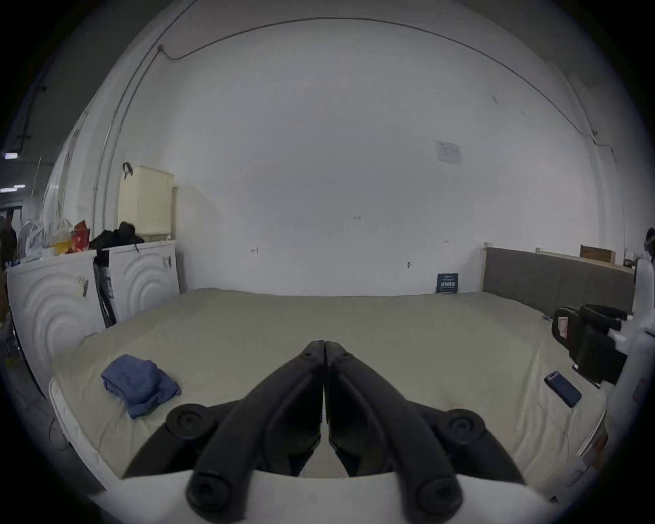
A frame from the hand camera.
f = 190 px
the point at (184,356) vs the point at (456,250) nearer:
point at (184,356)
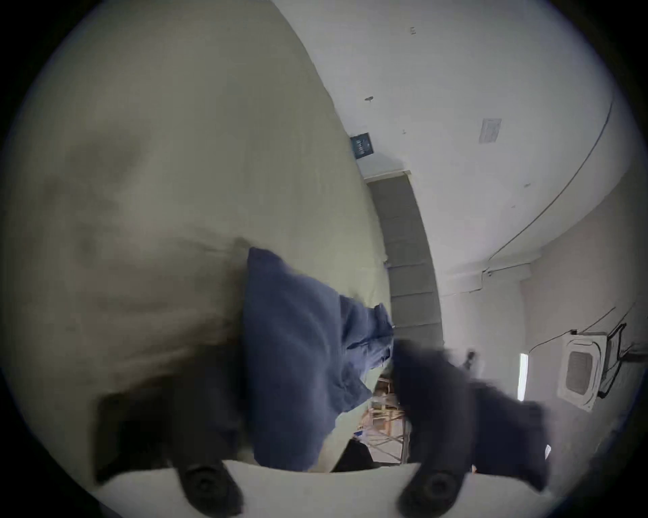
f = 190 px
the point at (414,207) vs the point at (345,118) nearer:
point at (345,118)
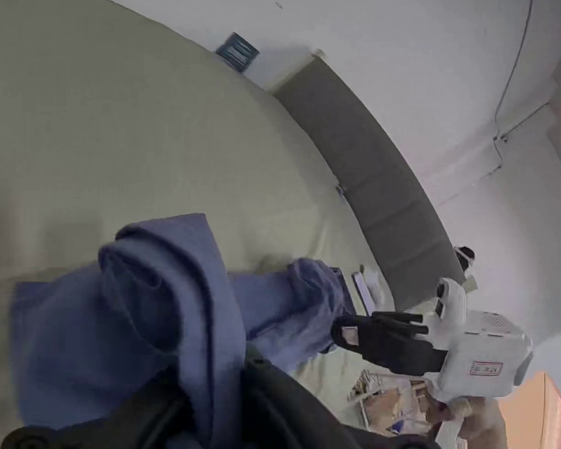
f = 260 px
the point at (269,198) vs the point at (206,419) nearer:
point at (206,419)
